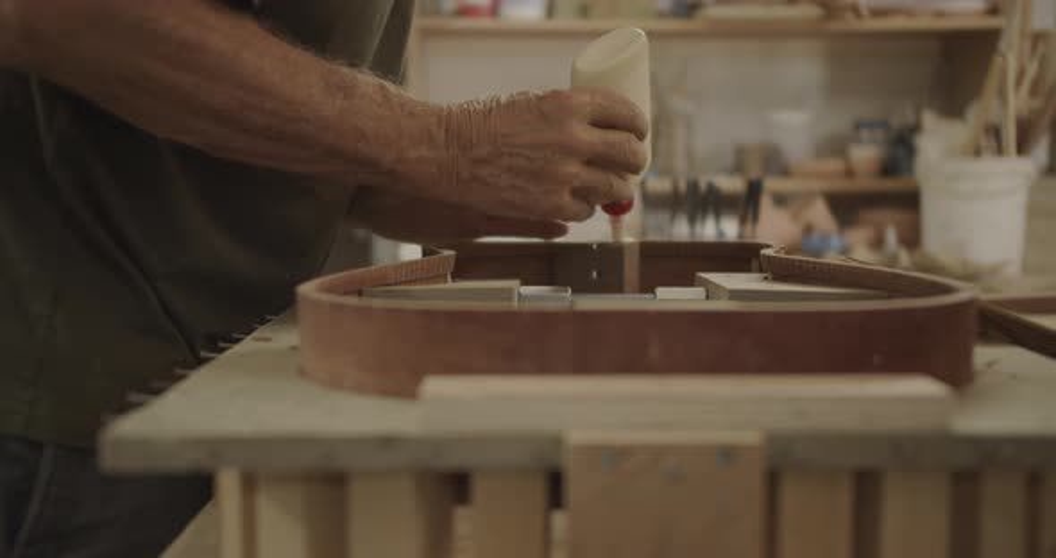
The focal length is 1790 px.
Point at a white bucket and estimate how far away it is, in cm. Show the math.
Location: (978, 210)
Endpoints: (920, 179), (1024, 235)
Size in pixels = √((1024 - 920)² + (235 - 179)²) = 118 px
Physical size ≈ 18.5 cm
Depth = focal length · physical size / size in pixels = 1790 · 18.5 / 118 = 280.6 cm
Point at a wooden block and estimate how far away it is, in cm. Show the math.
Location: (684, 403)
Endpoints: (419, 406), (953, 403)
Size in pixels = √((953 - 419)² + (406 - 403)²) = 534 px
Physical size ≈ 28.7 cm
Depth = focal length · physical size / size in pixels = 1790 · 28.7 / 534 = 96.2 cm
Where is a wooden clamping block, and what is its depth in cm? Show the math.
Location: (775, 290)
Endpoints: (697, 285), (886, 297)
Size in pixels = √((886 - 697)² + (297 - 285)²) = 189 px
Physical size ≈ 13.2 cm
Depth = focal length · physical size / size in pixels = 1790 · 13.2 / 189 = 125.0 cm
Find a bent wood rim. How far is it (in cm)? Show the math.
Location: (630, 335)
Endpoints: (303, 329), (974, 319)
Size in pixels = √((974 - 303)² + (329 - 319)²) = 671 px
Physical size ≈ 38.8 cm
Depth = focal length · physical size / size in pixels = 1790 · 38.8 / 671 = 103.5 cm
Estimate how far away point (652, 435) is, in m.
0.959
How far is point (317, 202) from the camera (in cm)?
151.7
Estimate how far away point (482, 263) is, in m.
1.519
